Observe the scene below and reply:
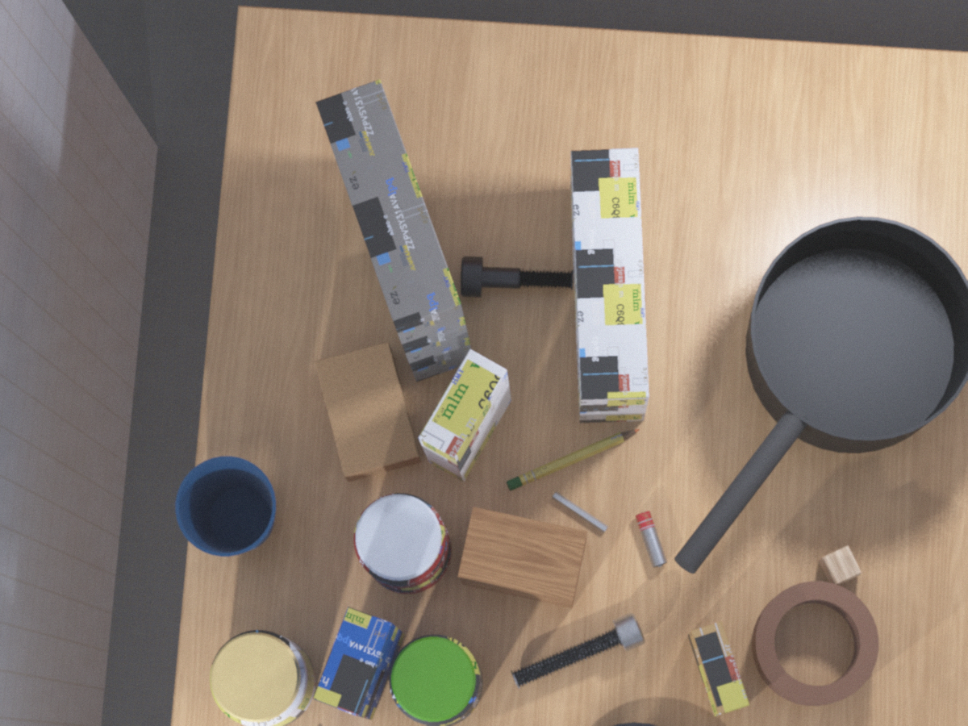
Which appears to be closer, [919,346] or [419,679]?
[419,679]

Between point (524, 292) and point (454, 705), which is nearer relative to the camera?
point (454, 705)

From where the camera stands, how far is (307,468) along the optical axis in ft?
7.69

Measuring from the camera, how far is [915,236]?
2255 mm

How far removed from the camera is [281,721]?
222.7 centimetres

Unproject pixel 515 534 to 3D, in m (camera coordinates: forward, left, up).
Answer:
(2.229, -0.028, -0.150)

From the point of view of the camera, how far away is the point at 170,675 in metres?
2.96

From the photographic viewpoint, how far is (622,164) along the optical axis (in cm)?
222.6

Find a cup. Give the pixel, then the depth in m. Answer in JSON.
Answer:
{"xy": [226, 506], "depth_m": 2.336}

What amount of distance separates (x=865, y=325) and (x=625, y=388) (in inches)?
10.97

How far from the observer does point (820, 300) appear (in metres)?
2.35

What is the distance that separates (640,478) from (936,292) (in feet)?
1.06

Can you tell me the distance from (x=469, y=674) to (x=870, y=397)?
1.509ft

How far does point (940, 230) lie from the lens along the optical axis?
2.36 m

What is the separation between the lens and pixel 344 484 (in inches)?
92.10

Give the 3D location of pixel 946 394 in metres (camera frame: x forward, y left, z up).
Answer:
(2.304, -0.419, -0.028)

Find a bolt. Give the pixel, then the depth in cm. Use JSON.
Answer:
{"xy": [506, 277], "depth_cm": 233.6}

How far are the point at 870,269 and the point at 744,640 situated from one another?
0.36m
